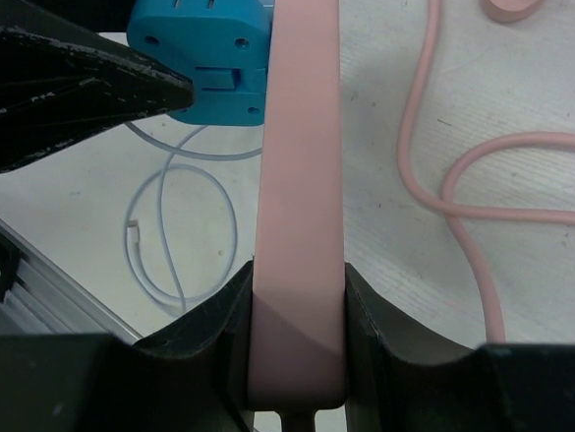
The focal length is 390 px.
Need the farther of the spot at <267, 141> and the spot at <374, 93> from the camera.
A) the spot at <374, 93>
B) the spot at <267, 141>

A) the spot at <374, 93>

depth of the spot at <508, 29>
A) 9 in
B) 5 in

A) 9 in

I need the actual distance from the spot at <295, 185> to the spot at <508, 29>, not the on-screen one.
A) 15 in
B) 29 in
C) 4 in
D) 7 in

D) 7 in

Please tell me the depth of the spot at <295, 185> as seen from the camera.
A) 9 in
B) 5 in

B) 5 in

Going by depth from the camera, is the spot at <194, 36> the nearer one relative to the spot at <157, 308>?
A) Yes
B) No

A) Yes

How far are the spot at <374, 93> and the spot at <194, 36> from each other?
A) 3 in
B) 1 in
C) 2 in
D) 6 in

D) 6 in

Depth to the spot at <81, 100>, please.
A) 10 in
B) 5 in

B) 5 in

